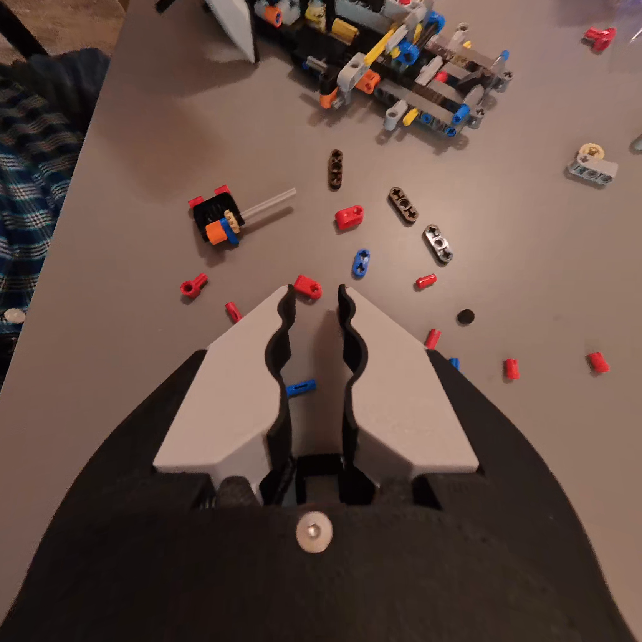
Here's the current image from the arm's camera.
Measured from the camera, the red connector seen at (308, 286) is 0.164 m away.
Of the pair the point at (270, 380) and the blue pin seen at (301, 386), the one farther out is the blue pin seen at (301, 386).
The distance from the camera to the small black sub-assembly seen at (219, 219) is 0.167 m.
